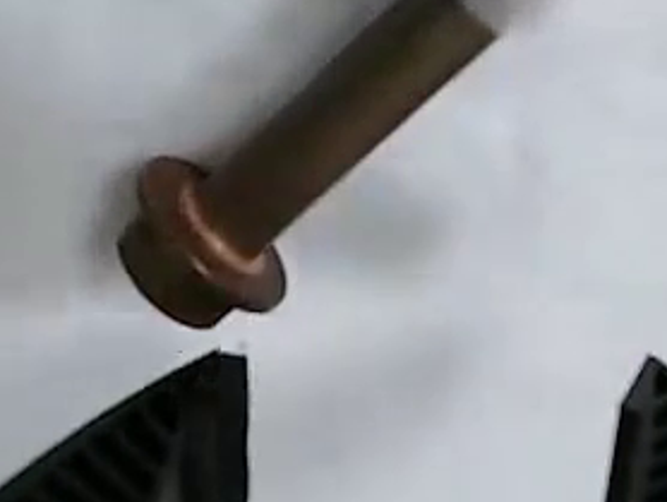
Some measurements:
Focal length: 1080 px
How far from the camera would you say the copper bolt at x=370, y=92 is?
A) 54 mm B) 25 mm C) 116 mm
C
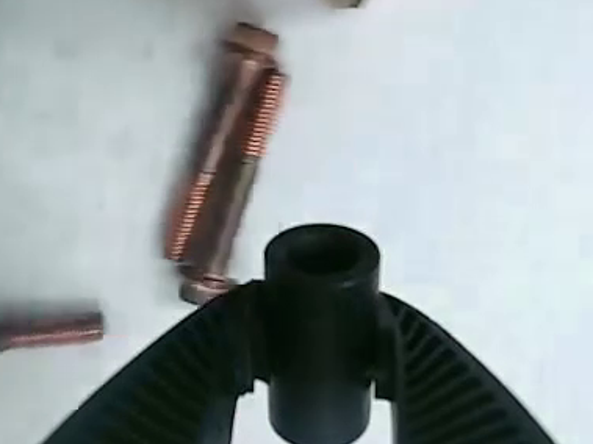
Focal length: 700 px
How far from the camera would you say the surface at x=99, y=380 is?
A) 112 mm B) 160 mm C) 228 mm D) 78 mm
C
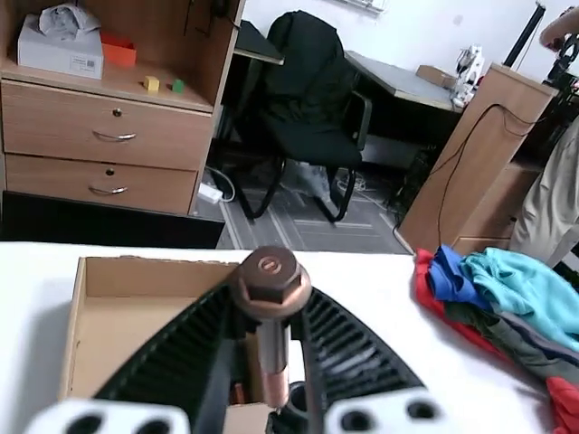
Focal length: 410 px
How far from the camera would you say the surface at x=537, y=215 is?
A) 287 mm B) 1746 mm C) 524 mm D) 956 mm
B
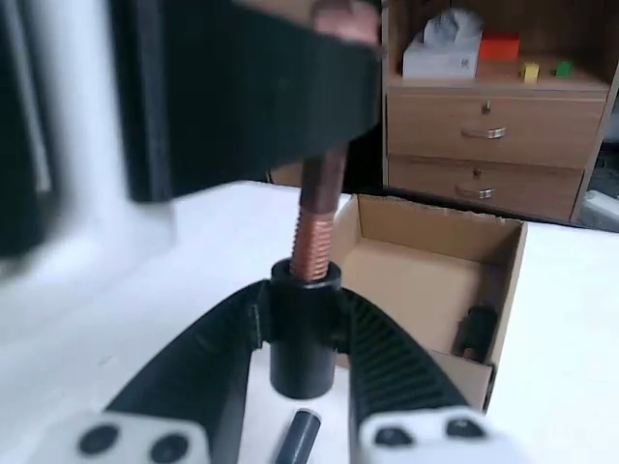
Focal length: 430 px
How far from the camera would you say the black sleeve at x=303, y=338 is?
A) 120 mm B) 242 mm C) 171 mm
A
